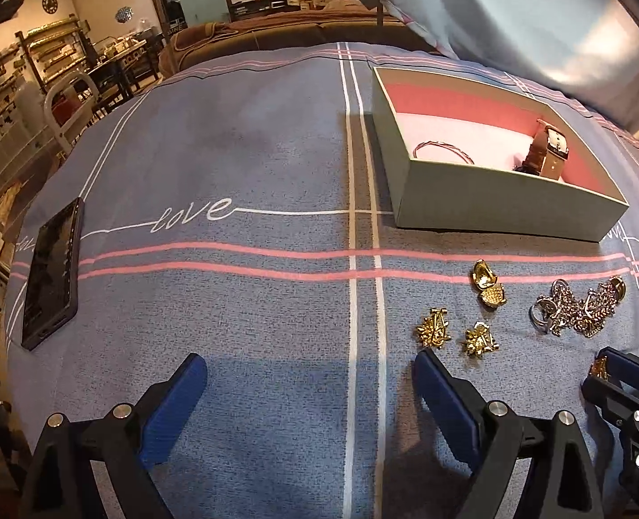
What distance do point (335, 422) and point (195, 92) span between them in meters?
0.385

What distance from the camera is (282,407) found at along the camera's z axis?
0.349 ft

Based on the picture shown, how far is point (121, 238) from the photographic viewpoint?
0.556 feet

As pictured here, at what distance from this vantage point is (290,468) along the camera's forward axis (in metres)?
0.089

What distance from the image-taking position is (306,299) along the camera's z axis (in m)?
0.136

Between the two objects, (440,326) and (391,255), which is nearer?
(440,326)

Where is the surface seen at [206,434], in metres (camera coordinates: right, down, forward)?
(-0.051, 0.078, 0.097)

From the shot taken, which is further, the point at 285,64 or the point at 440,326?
the point at 285,64

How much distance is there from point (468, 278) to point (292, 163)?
0.143 meters

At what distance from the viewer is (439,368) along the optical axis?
0.091 metres

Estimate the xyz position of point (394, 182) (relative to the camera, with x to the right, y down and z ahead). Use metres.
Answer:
(0.045, -0.046, 0.156)

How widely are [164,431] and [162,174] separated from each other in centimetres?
21.4

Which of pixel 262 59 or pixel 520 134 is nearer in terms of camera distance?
pixel 520 134

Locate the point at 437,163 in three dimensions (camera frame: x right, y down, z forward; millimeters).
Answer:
(55, -46, 114)

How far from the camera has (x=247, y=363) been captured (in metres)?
0.117

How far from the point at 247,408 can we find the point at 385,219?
0.421ft

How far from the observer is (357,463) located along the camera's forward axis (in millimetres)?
90

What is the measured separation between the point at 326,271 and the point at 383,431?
84 millimetres

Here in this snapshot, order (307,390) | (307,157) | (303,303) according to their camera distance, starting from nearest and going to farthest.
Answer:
(307,390)
(303,303)
(307,157)

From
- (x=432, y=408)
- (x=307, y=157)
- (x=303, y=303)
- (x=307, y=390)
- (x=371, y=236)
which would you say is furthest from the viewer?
(x=307, y=157)

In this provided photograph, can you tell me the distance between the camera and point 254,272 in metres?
0.144

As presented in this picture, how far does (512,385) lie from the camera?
3.99 inches

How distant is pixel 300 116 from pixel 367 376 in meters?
0.226
